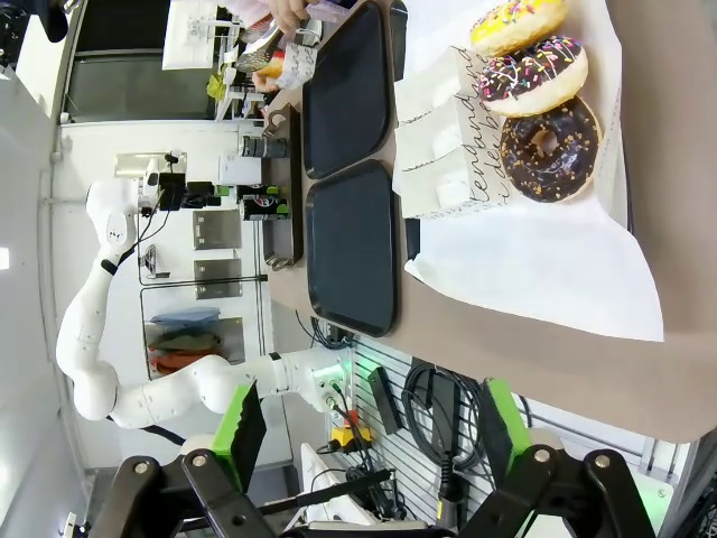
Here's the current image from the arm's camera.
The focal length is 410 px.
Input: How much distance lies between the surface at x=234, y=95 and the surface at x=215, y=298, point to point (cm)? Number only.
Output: 183.1
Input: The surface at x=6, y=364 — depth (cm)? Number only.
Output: 221.8
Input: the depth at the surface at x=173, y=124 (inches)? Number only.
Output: 132.7
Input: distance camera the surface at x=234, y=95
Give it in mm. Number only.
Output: 2697
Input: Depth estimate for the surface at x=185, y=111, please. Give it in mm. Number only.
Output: 3483
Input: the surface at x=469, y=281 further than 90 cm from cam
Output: no
